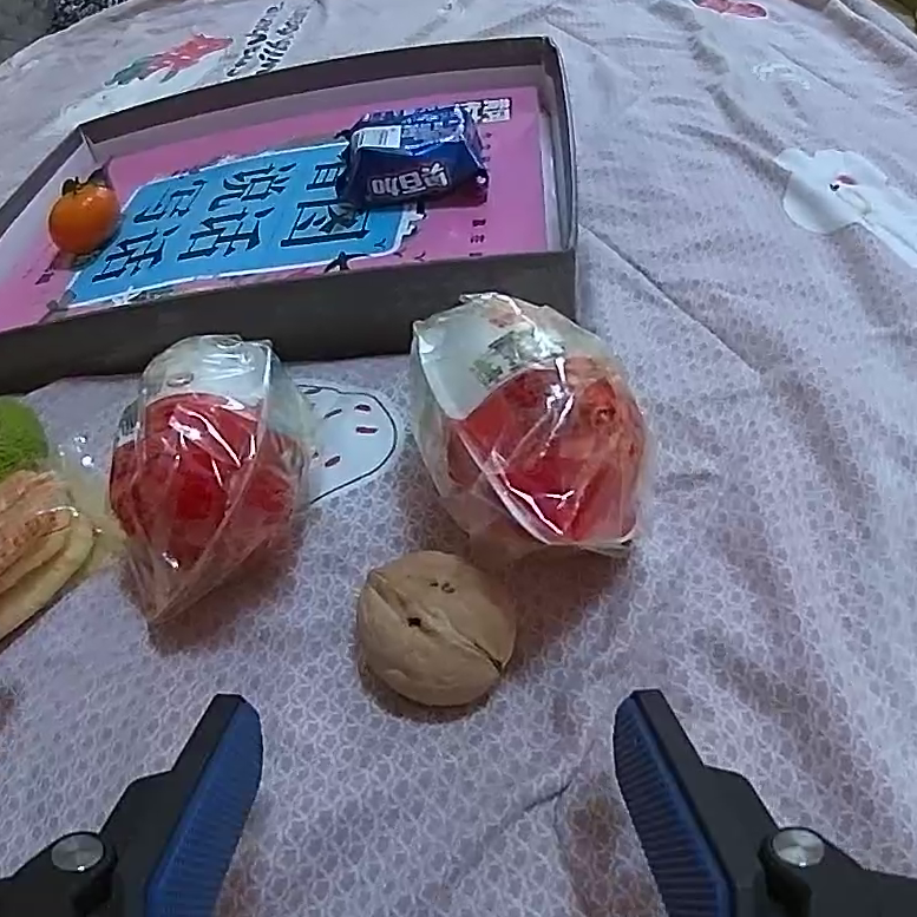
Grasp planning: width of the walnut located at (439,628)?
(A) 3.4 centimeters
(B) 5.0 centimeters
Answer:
A
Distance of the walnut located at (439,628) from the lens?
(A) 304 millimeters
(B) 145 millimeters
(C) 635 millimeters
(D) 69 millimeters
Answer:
B
